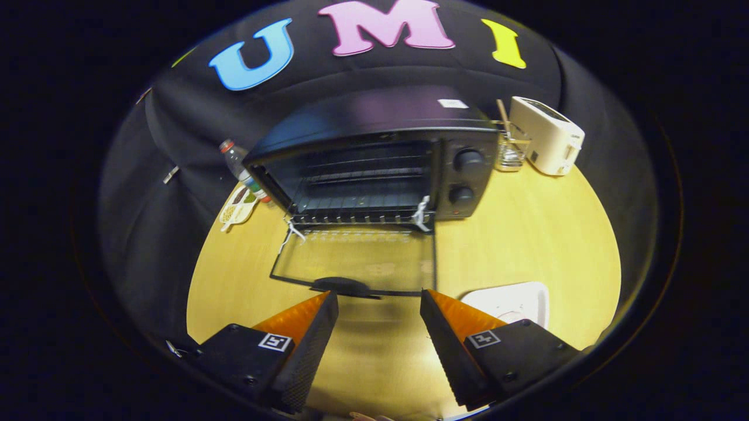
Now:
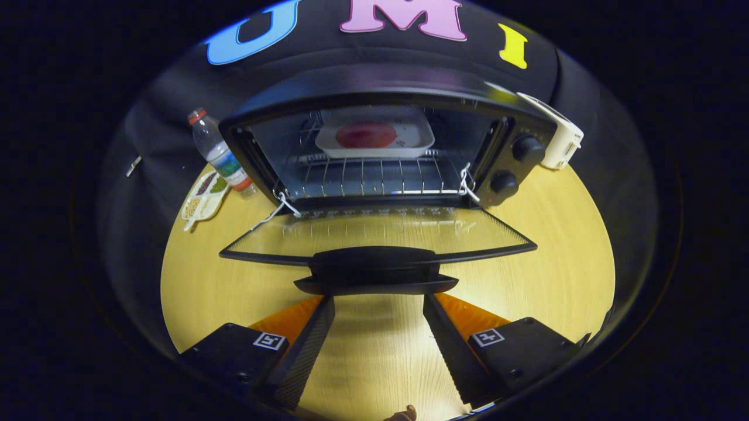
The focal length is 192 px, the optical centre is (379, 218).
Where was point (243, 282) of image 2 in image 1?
[262, 271]
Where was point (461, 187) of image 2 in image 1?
[420, 207]
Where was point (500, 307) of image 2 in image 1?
hidden
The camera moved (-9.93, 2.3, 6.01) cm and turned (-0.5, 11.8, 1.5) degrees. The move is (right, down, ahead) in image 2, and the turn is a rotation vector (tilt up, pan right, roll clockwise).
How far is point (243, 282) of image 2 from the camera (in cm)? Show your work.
In image 1: (262, 271)
Lens distortion: too large to triangulate
Estimated depth ≈ 20.6 cm
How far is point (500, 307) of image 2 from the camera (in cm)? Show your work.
In image 1: hidden, so can't triangulate
Estimated depth ≈ 18.7 cm
